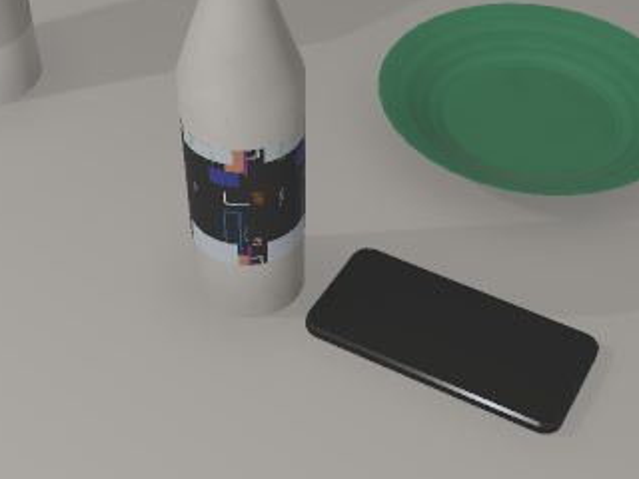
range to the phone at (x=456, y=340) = 582 millimetres
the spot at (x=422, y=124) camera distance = 705 millimetres
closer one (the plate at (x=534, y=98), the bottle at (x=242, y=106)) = the bottle
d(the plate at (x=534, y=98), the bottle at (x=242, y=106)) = 292 millimetres
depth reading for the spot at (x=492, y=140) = 706 millimetres
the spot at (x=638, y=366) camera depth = 581 millimetres
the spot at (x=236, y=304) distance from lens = 596 millimetres
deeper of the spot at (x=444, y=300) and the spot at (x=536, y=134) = the spot at (x=536, y=134)
